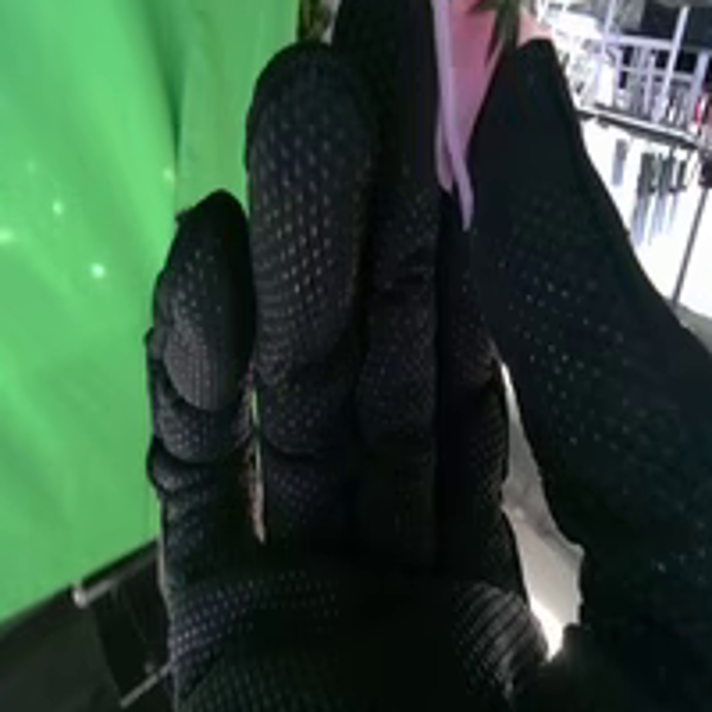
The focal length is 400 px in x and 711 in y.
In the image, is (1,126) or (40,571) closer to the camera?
(1,126)

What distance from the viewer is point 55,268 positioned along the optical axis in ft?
3.202

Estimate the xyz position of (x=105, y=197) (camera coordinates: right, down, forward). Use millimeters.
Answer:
(-653, -232, 1014)

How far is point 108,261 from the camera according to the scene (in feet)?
3.465

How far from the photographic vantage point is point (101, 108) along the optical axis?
0.962 metres

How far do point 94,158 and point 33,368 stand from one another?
341 millimetres

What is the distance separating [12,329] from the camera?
3.075ft

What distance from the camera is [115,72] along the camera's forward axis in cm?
96.3

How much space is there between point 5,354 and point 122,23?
0.536 meters

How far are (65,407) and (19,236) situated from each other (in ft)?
0.928

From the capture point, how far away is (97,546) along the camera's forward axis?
48.11 inches

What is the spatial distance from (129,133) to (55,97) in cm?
16.0

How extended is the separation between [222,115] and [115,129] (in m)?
0.286

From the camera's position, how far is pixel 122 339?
113.0 cm

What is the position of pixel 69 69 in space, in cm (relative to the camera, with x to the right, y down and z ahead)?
(-67.1, -37.8, 90.6)

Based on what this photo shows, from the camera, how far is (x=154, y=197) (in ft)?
3.562

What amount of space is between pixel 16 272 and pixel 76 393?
235mm

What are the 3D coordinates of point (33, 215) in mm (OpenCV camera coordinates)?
(-767, -188, 920)

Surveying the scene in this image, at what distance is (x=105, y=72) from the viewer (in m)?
0.951
